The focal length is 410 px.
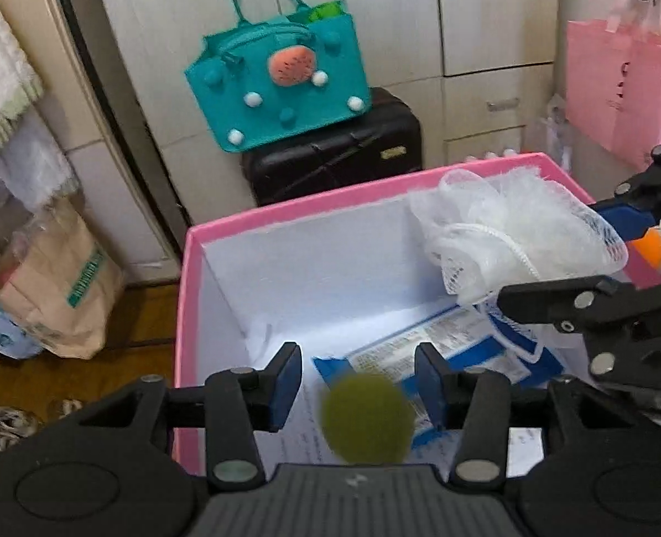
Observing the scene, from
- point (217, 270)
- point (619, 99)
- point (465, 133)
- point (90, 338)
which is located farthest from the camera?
point (465, 133)

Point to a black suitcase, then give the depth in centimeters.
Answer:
[332, 157], 74.6 centimeters

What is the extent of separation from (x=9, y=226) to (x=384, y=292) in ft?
4.24

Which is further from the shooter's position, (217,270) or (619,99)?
(619,99)

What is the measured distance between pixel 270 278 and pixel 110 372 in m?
1.11

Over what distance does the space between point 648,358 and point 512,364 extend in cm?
15.4

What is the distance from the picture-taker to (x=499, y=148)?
107.7cm

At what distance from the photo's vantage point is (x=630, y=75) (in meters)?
0.56

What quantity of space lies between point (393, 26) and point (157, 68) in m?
0.52

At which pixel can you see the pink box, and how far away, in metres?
(293,215), 0.213 metres

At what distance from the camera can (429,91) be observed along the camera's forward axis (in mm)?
922

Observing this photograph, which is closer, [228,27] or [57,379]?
[228,27]

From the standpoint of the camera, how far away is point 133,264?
1232mm

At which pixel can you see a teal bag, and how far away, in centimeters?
[282,80], 62.3 centimeters

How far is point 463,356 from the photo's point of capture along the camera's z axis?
234 mm

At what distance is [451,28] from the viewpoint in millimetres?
811

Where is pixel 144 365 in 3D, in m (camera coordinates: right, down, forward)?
(-0.546, 0.285, 1.098)

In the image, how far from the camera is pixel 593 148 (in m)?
0.82

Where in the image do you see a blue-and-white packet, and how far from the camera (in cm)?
(465, 351), 23.7 cm

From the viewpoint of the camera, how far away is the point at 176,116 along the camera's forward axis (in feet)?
2.76

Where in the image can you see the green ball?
(368, 420)

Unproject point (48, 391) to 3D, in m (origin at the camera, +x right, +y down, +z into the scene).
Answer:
(-0.900, 0.394, 1.049)
